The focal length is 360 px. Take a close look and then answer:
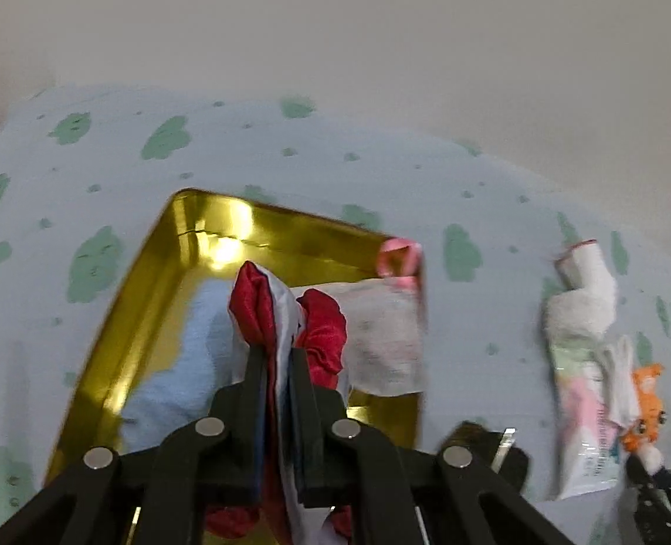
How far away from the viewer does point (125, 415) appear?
0.148m

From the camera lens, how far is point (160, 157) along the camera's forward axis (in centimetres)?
29.8

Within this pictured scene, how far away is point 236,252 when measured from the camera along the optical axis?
261 mm

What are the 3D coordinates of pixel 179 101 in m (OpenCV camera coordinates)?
(-0.168, -0.192, 0.344)

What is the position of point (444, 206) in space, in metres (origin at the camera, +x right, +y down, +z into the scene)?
(0.108, -0.063, 0.340)

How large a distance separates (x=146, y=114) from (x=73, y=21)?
173 millimetres

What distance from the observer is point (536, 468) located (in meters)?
0.223

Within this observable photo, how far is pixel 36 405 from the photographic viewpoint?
16.4cm

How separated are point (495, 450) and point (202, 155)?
344mm

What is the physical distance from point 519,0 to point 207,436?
0.391 meters

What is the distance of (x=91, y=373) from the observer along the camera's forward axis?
0.489 ft

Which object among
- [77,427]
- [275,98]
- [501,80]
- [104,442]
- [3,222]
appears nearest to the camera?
[77,427]

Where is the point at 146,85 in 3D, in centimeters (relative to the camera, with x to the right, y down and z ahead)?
(-22.1, -22.7, 35.0)

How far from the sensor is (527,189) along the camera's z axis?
38.6cm

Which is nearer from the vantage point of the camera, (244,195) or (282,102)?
(244,195)

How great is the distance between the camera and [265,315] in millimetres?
122

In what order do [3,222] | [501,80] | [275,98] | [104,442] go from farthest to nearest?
[275,98]
[501,80]
[3,222]
[104,442]

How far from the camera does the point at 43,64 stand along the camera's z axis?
310 millimetres

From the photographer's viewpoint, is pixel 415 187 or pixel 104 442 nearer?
pixel 104 442

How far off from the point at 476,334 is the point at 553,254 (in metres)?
0.161

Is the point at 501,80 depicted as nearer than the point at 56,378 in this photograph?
No

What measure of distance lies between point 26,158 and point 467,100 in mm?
480

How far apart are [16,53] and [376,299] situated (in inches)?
22.41
